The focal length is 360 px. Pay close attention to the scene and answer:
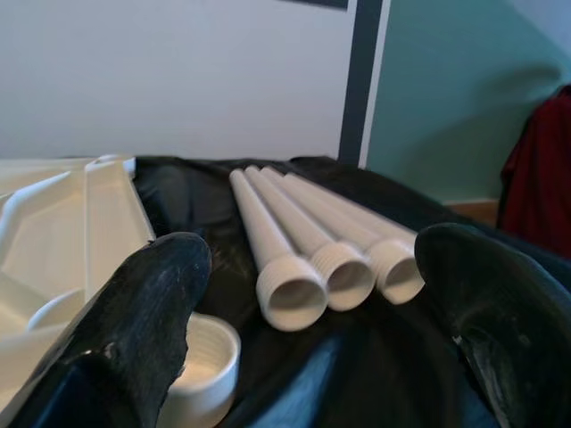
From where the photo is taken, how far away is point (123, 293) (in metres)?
0.066

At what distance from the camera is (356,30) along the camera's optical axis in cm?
85.6

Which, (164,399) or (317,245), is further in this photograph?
(317,245)

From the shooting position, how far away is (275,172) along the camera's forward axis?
2.178 ft

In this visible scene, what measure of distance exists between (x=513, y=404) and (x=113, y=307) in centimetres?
7.3

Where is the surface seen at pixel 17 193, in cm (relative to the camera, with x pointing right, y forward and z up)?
(-29.8, 39.5, 1.7)

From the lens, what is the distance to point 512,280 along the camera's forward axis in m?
0.068

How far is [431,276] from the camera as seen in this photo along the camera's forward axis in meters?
0.092

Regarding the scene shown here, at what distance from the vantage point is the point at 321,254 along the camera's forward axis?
0.292 m

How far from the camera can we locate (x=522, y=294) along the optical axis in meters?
0.065

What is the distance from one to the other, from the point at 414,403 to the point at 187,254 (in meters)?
0.162

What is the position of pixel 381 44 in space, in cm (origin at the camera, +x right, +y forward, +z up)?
(23.2, 89.0, 40.9)

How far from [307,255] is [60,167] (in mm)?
389

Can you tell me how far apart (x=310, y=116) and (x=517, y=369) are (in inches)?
34.18

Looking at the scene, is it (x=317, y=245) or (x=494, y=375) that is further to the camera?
(x=317, y=245)

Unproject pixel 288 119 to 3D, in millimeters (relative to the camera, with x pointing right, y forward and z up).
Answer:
(3, 874, 219)

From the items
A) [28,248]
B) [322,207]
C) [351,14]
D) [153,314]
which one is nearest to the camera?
[153,314]

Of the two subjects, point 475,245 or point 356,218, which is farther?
point 356,218

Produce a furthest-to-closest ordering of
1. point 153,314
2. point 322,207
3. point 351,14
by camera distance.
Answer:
point 351,14 > point 322,207 > point 153,314

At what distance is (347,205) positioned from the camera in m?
0.459

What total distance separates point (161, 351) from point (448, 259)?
0.219 ft

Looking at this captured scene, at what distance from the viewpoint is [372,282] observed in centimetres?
29.3

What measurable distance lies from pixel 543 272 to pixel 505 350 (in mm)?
16
